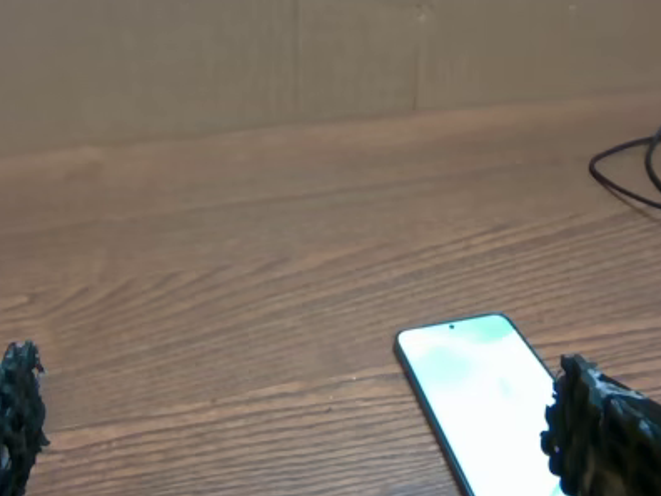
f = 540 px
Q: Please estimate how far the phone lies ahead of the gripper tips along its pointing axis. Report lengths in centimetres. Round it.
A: 16 cm
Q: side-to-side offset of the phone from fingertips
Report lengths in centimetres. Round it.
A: 10 cm right
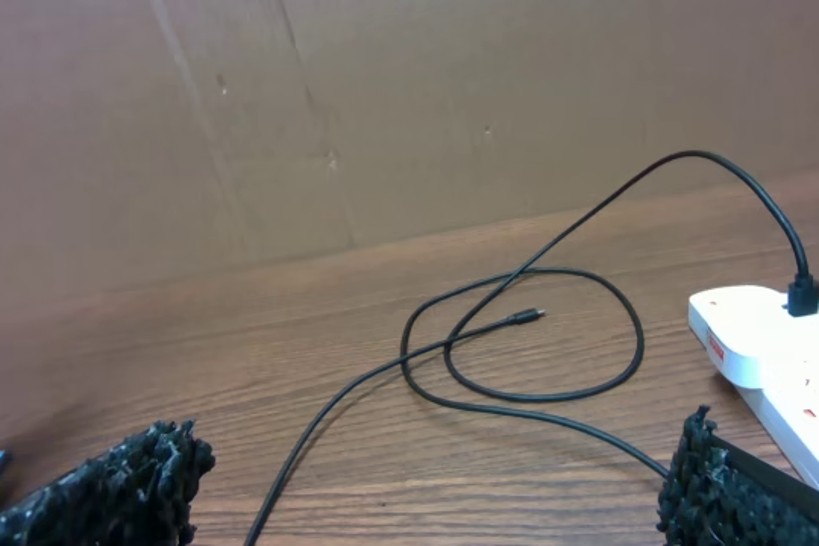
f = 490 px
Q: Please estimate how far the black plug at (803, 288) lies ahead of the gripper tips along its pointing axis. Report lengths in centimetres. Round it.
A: 17 cm
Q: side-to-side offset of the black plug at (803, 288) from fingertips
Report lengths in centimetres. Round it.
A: 20 cm right
